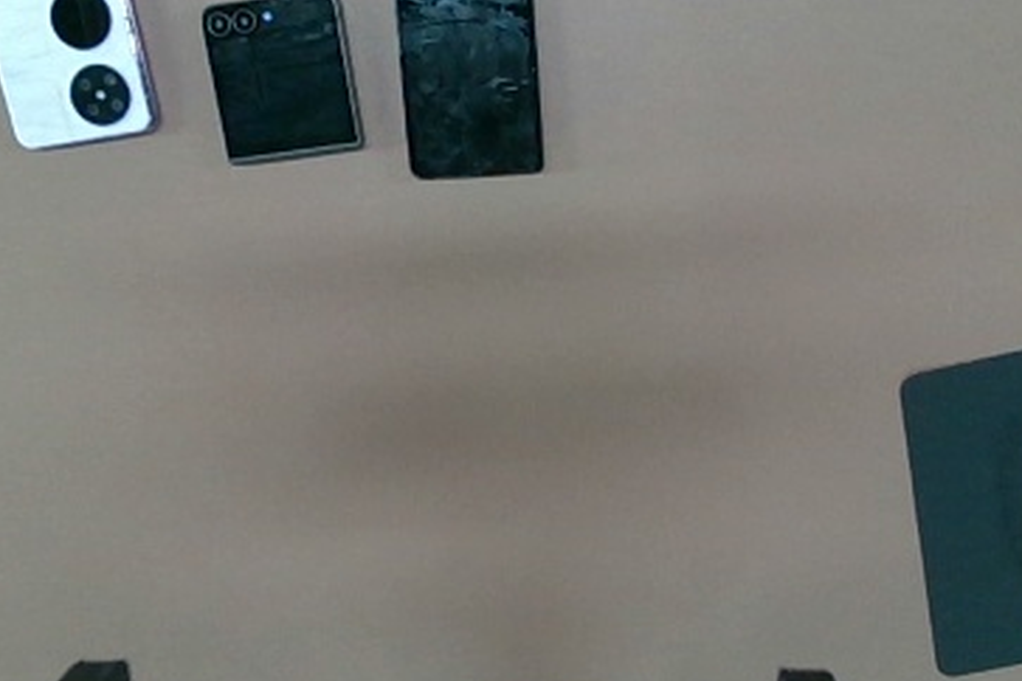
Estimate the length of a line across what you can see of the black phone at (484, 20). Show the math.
Physical span: about 7.0 cm
Opposite edges: (398, 27), (532, 17)
Span in the image = sqrt((532 - 398)^2 + (27 - 17)^2) = 134 px
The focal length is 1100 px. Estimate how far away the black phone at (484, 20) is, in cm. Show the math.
Distance = focal length * physical span / span in the image = 1100 * 7.0 / 134 = 57.5 cm
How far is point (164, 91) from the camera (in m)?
0.585
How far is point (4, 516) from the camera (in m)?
0.651
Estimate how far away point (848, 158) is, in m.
0.592
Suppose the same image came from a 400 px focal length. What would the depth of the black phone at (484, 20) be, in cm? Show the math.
Distance = focal length * physical span / span in the image = 400 * 7.0 / 134 = 20.9 cm
